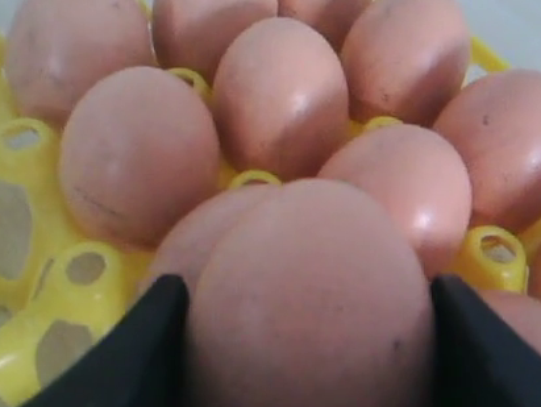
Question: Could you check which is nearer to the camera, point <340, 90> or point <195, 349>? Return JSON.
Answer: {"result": "point <195, 349>"}

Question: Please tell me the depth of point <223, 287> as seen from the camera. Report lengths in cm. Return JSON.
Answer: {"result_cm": 10.0}

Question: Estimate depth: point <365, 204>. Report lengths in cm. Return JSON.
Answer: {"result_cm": 11.0}

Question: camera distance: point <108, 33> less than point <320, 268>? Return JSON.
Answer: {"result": false}

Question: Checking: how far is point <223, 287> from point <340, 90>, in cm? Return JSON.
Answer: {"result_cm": 10.4}

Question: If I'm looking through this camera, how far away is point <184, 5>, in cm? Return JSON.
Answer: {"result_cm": 20.5}

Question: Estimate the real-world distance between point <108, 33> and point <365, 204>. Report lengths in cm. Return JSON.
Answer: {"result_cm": 11.3}

